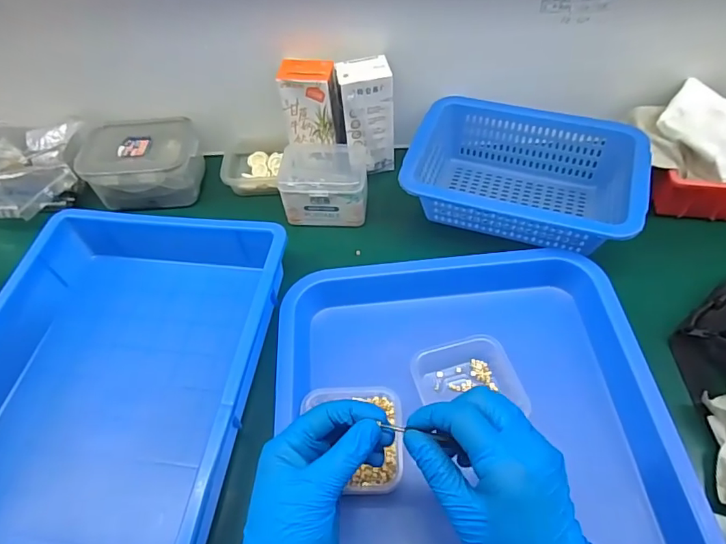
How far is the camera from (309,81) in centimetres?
49.9

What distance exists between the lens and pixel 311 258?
621 mm

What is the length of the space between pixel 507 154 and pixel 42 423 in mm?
545

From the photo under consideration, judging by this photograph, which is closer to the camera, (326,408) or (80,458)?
(326,408)

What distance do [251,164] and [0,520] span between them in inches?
16.53

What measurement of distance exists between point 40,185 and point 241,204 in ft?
0.700

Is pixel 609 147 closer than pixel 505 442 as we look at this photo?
No

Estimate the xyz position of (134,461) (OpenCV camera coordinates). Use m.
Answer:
(-0.190, 0.158, 0.410)

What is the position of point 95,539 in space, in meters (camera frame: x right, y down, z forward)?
(-0.203, 0.203, 0.373)

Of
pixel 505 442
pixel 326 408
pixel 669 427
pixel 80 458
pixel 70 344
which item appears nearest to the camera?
pixel 505 442

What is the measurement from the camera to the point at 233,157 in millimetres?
601

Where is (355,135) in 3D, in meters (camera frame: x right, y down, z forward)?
(-0.008, -0.153, 0.547)

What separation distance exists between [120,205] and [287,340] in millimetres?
298

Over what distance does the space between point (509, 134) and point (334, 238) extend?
0.243 m

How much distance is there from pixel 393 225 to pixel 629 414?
0.337 m

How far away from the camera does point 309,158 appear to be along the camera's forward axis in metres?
0.580

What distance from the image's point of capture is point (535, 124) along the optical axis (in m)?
0.548

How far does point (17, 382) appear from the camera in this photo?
0.451 meters

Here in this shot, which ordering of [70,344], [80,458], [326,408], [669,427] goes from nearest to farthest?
1. [326,408]
2. [669,427]
3. [80,458]
4. [70,344]

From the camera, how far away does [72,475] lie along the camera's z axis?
0.402 metres

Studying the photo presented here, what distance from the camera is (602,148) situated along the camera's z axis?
1.719 feet

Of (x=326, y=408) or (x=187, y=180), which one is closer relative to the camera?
(x=326, y=408)

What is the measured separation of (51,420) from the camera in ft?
1.416
